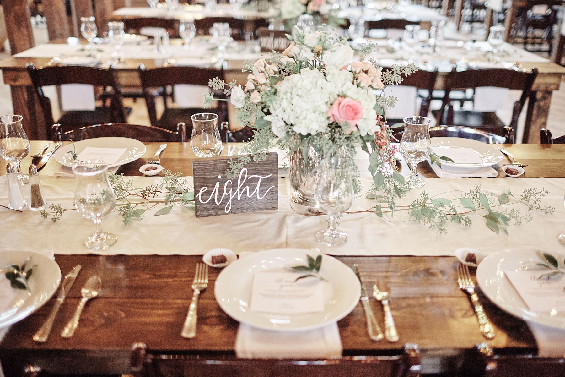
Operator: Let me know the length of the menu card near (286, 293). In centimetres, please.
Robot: I make the menu card near (286, 293) about 13.1 cm.
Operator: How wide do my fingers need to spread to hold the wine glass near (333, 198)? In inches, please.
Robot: Maybe 3.0 in.
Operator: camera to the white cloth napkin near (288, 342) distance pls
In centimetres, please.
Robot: That's 122.8 cm.
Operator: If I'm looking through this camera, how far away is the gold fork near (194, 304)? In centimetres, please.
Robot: Maybe 131.9 cm.
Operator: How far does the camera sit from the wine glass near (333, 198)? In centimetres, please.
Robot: Approximately 145.9 cm.
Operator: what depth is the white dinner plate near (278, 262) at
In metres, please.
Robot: It's about 1.416 m away.
